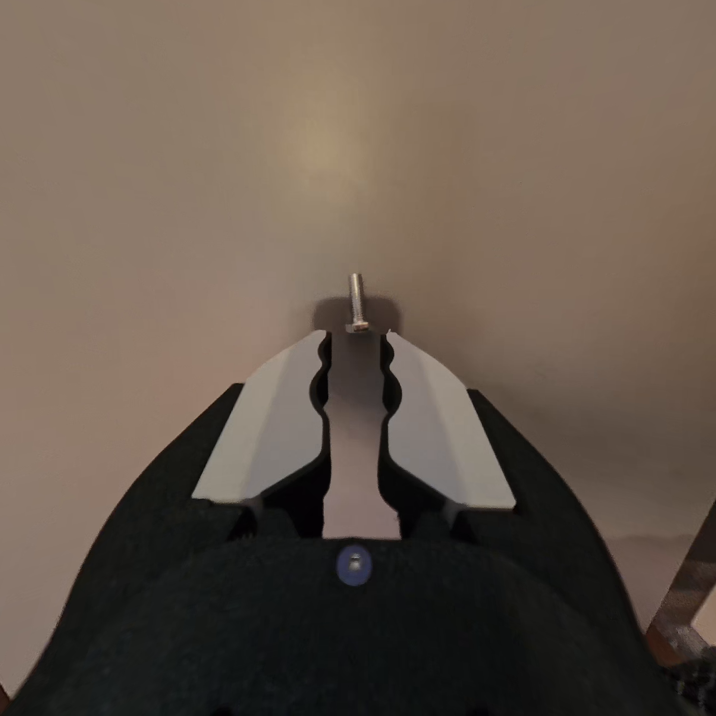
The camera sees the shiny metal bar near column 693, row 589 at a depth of 1433 millimeters.
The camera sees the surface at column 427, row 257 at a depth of 158 millimeters.
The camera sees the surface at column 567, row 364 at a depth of 183 millimeters.
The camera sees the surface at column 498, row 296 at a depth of 167 millimeters.
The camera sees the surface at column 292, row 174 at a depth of 142 millimeters.
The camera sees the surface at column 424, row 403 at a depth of 88 millimeters.
